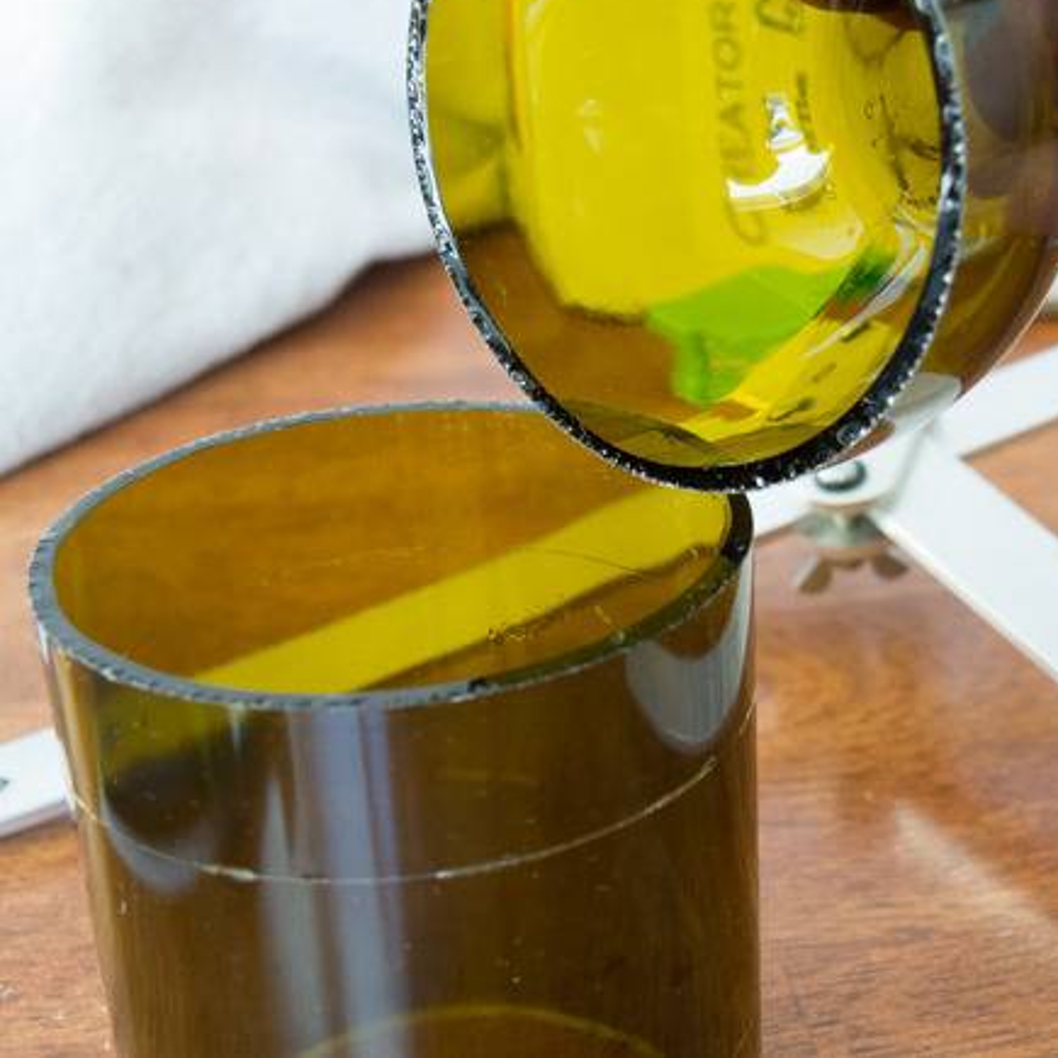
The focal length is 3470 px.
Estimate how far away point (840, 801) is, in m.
0.48
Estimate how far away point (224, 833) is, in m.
0.36
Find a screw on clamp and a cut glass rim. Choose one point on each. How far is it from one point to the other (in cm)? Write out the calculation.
Screw on clamp: pixel (845, 550), depth ≈ 53.5 cm
Cut glass rim: pixel (361, 699), depth ≈ 35.3 cm
Difference in the image plane ≈ 5.7 cm
Depth difference = 53.5 - 35.3 = 18.2 cm
Distance = sqrt(difference in the image plane^2 + depth difference^2) = sqrt(5.7^2 + 18.2^2) = 19.1 cm
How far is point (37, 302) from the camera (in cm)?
58.6
